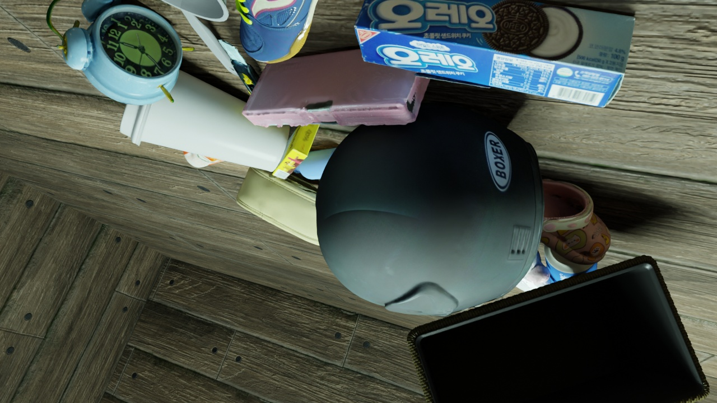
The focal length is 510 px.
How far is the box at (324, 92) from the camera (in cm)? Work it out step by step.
Edges: (254, 86), (427, 86)
Actual size parallel to the image plane ≈ 19.4 cm
Size in the image = 427 − 254 = 173 px
Distance from the camera = focal length × actual size / size in the image = 510 × 19.4 / 173 = 57.2 cm
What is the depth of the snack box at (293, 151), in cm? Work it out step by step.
Edges: (310, 124), (282, 179)
Actual size parallel to the image plane ≈ 9.9 cm
Size in the image = √((310 − 282)² + (179 − 124)²) = 62 px
Distance from the camera = focal length × actual size / size in the image = 510 × 9.9 / 62 = 81.4 cm
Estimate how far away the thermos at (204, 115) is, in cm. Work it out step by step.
Edges: (125, 106), (287, 140)
Actual size parallel to the image plane ≈ 24.7 cm
Size in the image = √((287 − 125)² + (140 − 106)²) = 166 px
Distance from the camera = focal length × actual size / size in the image = 510 × 24.7 / 166 = 75.9 cm
